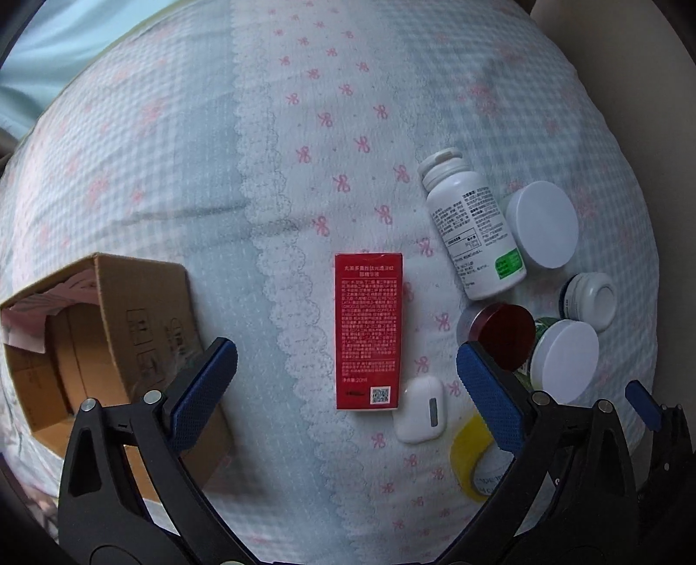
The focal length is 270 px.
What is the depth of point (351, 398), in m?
0.153
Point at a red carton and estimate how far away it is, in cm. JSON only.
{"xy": [368, 331], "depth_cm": 15.4}
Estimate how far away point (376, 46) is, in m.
0.206
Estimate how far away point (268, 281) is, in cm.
19.5
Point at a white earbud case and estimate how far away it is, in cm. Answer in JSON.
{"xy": [420, 409], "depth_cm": 17.4}
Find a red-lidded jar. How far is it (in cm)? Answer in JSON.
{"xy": [504, 334], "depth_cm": 15.6}
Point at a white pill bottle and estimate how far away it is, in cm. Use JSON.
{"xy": [473, 230], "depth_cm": 15.6}
